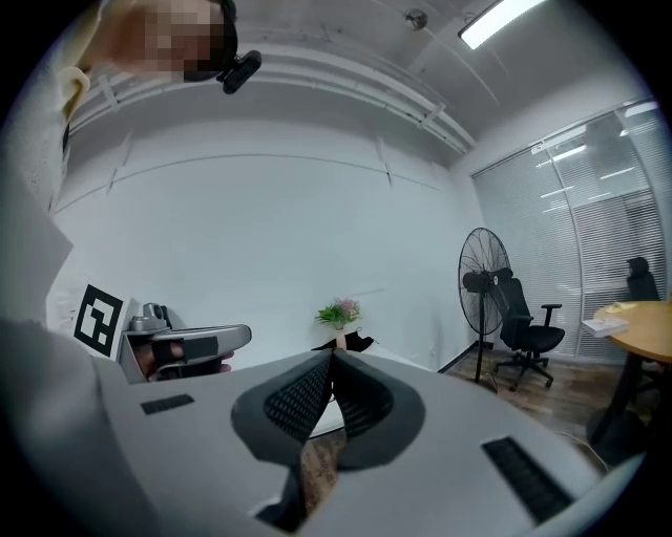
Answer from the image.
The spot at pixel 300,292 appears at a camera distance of 38 in.
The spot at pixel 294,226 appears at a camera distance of 39 in.
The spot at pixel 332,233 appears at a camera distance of 42 in.
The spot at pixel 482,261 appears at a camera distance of 36 in.
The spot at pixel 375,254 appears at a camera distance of 46 in.
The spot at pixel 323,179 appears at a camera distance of 43 in.
